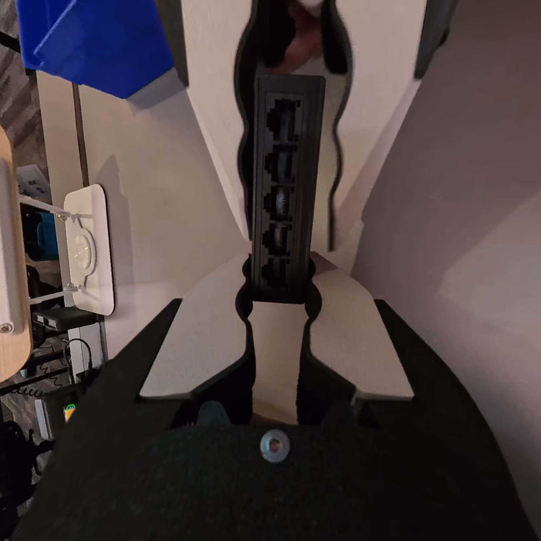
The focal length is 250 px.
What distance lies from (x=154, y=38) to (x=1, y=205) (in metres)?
0.259

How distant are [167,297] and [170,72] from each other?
28.4cm

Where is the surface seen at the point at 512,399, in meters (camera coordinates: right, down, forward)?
(0.159, 0.084, 0.153)

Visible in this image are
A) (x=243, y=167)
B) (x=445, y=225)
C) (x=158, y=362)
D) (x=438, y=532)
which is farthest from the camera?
(x=445, y=225)

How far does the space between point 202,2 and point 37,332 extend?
1.986 meters

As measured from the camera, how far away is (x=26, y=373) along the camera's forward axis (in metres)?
2.724

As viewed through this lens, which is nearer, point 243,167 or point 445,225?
point 243,167

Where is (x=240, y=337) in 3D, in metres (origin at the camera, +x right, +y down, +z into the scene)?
(-0.009, 0.021, 0.078)

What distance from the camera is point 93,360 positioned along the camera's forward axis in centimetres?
50.5

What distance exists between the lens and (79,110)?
447 mm

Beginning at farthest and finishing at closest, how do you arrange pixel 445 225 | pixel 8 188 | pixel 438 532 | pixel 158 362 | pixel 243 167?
pixel 8 188
pixel 445 225
pixel 243 167
pixel 158 362
pixel 438 532

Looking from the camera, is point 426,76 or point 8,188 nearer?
point 426,76

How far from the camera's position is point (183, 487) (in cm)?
4.3

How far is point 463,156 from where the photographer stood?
15.9 centimetres

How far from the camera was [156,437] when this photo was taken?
51 mm

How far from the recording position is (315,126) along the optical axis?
8.6 cm

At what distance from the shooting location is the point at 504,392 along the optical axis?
155mm

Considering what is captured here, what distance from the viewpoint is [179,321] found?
0.084 m

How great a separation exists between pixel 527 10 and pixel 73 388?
69.7 cm

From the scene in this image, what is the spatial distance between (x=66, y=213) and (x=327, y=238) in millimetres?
492

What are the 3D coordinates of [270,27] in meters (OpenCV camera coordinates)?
(0.001, -0.097, 0.100)

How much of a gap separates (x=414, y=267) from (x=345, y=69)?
5.30 inches

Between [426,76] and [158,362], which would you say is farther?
[426,76]
